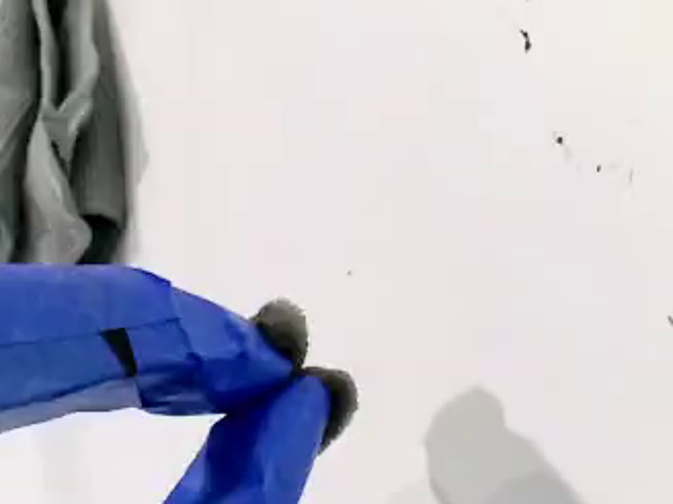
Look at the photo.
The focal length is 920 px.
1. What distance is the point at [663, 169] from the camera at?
approx. 0.121 metres
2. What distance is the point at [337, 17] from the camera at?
approx. 0.203 metres
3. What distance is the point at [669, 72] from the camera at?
approx. 0.122 metres
